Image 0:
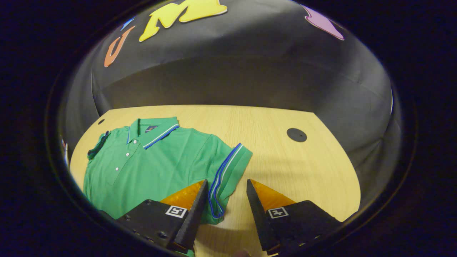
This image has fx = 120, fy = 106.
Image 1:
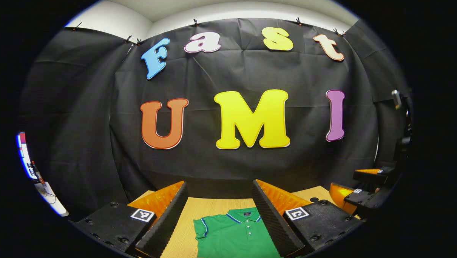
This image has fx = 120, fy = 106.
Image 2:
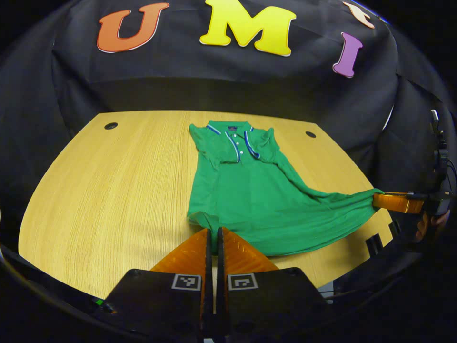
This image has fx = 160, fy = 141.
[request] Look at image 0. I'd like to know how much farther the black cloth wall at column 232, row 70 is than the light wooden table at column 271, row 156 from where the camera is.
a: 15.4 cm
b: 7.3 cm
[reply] b
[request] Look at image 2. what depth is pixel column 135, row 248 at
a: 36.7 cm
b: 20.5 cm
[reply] b
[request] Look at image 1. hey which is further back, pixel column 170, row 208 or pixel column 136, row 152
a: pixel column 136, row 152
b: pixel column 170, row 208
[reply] a
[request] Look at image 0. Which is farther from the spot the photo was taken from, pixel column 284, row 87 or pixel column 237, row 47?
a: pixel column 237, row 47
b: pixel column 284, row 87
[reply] b
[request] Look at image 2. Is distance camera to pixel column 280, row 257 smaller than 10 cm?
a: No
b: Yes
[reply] a
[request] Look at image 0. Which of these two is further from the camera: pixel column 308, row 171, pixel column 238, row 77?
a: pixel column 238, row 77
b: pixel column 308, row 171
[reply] a
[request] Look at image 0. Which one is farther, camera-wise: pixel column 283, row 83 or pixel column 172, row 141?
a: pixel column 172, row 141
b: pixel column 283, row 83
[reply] b
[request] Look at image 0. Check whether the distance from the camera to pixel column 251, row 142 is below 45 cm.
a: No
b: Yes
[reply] b
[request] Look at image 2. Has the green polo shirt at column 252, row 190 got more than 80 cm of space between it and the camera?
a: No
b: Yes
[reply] a
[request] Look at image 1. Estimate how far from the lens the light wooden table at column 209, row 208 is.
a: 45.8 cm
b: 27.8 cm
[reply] a
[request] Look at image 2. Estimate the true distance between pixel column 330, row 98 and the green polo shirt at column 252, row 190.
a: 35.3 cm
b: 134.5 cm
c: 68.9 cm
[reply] c
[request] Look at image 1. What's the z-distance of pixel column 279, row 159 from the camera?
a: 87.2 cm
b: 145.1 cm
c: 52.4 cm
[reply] c
